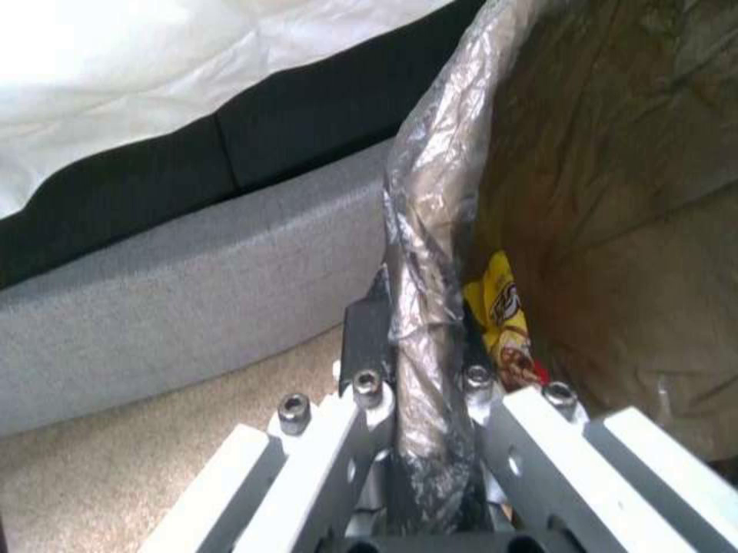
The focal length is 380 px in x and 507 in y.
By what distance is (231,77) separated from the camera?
29.2 centimetres

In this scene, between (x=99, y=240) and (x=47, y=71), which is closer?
(x=47, y=71)

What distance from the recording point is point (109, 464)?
45.9 cm

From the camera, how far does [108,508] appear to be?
436mm

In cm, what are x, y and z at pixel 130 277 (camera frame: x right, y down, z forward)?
(-23.7, -0.1, 37.2)

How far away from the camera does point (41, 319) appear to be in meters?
0.364

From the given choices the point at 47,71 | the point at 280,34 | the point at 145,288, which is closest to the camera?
the point at 47,71

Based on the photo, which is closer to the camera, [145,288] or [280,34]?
[280,34]

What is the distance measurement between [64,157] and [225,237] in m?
0.148

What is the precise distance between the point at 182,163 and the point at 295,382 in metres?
0.267

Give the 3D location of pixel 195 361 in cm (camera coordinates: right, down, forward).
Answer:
(-22.2, 7.9, 48.1)

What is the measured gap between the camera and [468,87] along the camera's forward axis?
4.39 inches

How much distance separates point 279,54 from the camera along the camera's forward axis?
29.9 centimetres

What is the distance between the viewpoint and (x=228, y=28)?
263 millimetres

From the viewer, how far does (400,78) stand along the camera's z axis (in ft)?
1.323

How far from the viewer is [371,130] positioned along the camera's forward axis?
434mm

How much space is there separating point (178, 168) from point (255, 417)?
263 millimetres

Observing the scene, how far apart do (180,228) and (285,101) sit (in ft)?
0.489

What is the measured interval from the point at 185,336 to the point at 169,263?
0.094m

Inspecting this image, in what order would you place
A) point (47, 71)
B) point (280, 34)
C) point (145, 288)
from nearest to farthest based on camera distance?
point (47, 71), point (280, 34), point (145, 288)

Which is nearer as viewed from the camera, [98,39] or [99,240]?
[98,39]

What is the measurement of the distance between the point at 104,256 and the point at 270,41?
23.5 centimetres

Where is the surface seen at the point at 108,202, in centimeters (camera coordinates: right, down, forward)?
(-24.1, -5.4, 34.4)
